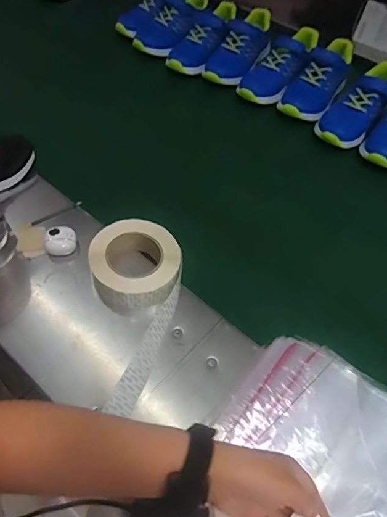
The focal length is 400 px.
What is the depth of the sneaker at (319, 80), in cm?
84.1
